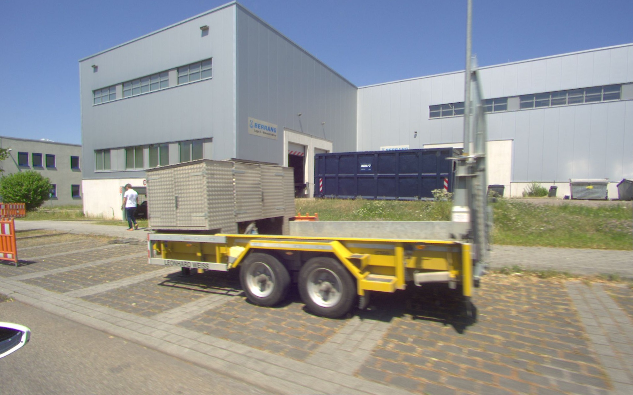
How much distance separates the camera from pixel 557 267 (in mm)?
5677

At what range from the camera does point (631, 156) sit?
24086mm

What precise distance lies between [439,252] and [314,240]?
3189 mm

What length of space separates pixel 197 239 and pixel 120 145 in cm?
2521

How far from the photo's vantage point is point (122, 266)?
288 inches

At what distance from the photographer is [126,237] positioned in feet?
37.9

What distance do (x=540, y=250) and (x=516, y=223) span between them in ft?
7.47

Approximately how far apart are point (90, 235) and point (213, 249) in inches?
417

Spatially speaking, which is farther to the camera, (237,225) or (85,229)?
(85,229)

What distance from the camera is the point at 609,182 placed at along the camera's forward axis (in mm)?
21644

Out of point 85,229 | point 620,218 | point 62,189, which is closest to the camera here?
point 620,218

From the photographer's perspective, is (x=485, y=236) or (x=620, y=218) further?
(x=620, y=218)

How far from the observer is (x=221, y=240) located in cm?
473

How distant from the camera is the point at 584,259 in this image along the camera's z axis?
20.6 ft

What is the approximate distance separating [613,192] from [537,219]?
2166 centimetres

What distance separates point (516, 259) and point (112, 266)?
28.4 feet

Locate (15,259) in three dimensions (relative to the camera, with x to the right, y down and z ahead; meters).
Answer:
(-7.16, 1.27, 7.67)

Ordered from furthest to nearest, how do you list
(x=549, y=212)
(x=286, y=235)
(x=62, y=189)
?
(x=62, y=189) → (x=549, y=212) → (x=286, y=235)

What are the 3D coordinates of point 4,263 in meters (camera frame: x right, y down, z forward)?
(-7.80, 1.44, 8.07)

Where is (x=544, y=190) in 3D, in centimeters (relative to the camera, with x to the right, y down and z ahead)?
(1827, -101, 2603)

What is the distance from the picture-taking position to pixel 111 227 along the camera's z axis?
14.8 metres

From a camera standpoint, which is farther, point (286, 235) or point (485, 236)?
point (286, 235)

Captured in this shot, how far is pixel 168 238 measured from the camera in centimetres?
527
